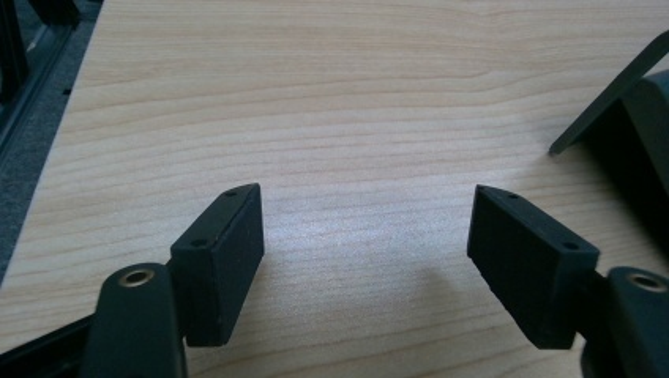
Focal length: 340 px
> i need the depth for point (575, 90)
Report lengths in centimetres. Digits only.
17.2
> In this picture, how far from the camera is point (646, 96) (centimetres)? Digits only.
11.1
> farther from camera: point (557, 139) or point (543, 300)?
point (557, 139)
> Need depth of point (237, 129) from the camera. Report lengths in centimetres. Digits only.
14.0
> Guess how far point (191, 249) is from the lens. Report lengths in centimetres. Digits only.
6.4
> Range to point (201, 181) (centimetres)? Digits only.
12.7
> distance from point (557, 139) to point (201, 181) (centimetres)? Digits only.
14.6
